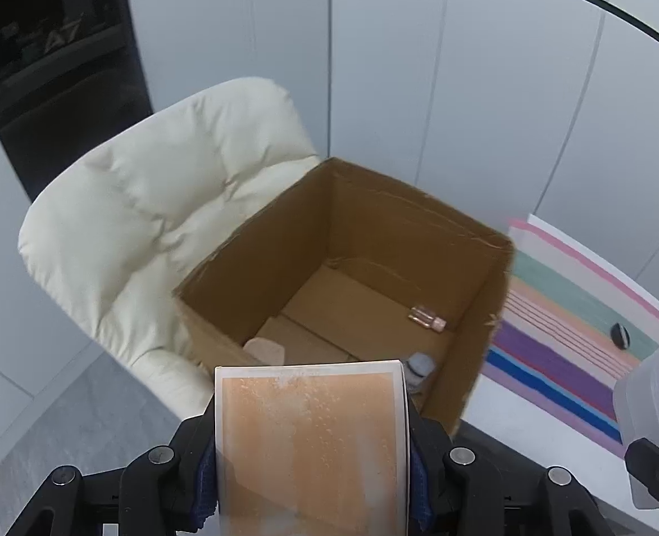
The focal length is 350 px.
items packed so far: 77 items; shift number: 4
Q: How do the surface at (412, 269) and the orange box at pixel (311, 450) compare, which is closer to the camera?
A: the orange box at pixel (311, 450)
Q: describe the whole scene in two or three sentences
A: a black gripper holds a flat-faced, orange-tan object with a white edge in front of an open cardboard box that has a few small items inside. a puffy cream cushioned seat is on the left, and a white surface with colorful stripes is on the right. pale panels line the background, with a dark glossy panel in the upper left corner.
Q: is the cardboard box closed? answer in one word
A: no
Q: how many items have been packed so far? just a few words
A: 77 items
